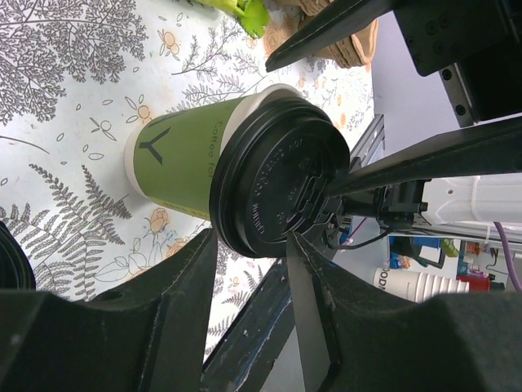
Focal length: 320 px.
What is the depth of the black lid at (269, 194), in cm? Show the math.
Actual span ≈ 8.4 cm
Opposite edges: (232, 249), (325, 113)
Apparent span = √((325 - 232)² + (249 - 113)²) = 165 px
Distance = focal length · actual span / apparent span = 320 · 8.4 / 165 = 16.3 cm
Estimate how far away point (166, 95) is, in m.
0.24
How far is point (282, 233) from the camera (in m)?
0.17
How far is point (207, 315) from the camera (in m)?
0.12
